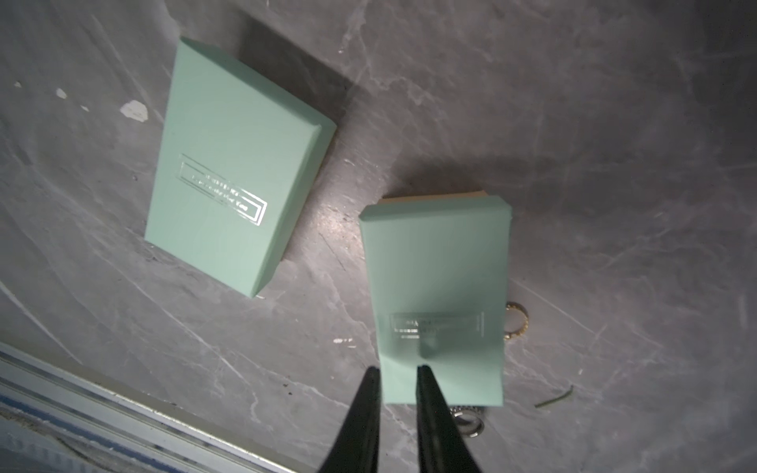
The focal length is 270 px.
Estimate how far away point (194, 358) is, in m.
0.18
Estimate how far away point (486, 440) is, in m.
0.18
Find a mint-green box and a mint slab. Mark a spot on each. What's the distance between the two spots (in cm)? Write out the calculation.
Mint-green box: at (245, 138), depth ≈ 9.4 cm
Mint slab: at (419, 334), depth ≈ 9.9 cm
Offset across the image ≈ 9.1 cm
Depth offset = 9.9 - 9.4 = 0.5 cm
Distance = √(offset across the image² + depth offset²) = √(9.1² + 0.5²) = 9.1 cm
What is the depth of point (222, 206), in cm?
10.4
